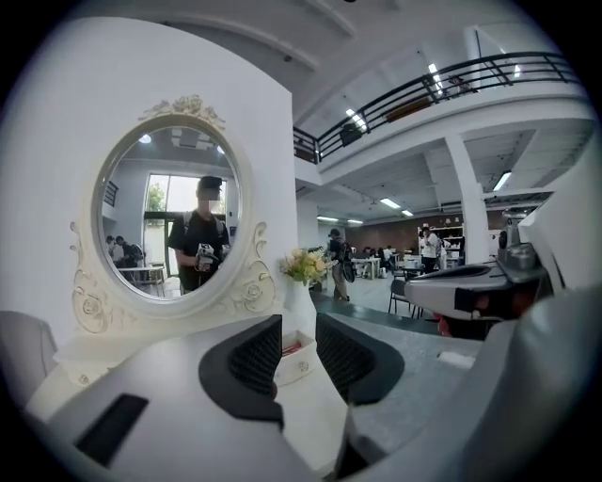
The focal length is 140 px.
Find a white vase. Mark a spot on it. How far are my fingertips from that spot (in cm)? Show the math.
Where the fingertips would meet: pixel (310, 307), depth ≈ 11.0 cm
White vase: pixel (297, 300), depth ≈ 49.4 cm
Ahead = object depth − fingertip depth = 49.4 − 11.0 = 38.4 cm
Right of the fingertips ≈ -1.8 cm
Down from the fingertips ≈ 16.2 cm
Total distance = √(ahead² + right² + down²) = √(38.4² + (-1.8)² + 16.2²) = 41.7 cm
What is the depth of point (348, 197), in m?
3.654
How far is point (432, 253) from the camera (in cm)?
315.0
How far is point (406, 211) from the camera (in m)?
4.541
